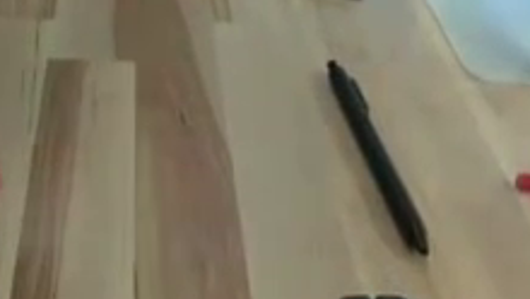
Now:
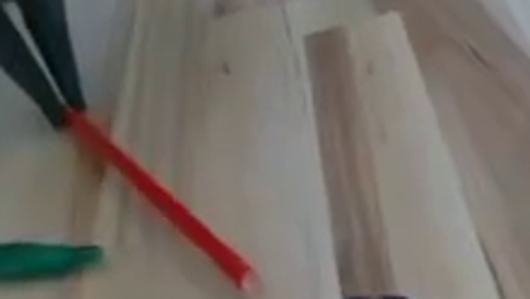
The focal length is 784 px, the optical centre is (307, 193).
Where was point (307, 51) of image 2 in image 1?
[46, 73]
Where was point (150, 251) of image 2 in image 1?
out of view
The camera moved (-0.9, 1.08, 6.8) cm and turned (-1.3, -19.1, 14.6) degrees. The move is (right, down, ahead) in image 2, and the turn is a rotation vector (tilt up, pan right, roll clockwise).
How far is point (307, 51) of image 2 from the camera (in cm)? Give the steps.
In image 1: (46, 73)
Lens distortion: small
Without the rotation = (46, 73) rotated by (1.3, 19.1, -14.6) degrees = (291, 96)
Parallax in y = 96 - 51 = 45 px
Pixels from centre = 96 - 193 = -97 px
Depth = (focal length * move down - pixels from centre * move ahead) / parallax = (784 * 1.08 - (-97) * 6.8) / 45 = (846.72 - (-659.6)) / 45 = 1506.32 / 45 = 33.5 cm
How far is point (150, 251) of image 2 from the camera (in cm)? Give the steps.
In image 1: out of view, so can't triangulate
Estimated depth ~ 26.9 cm
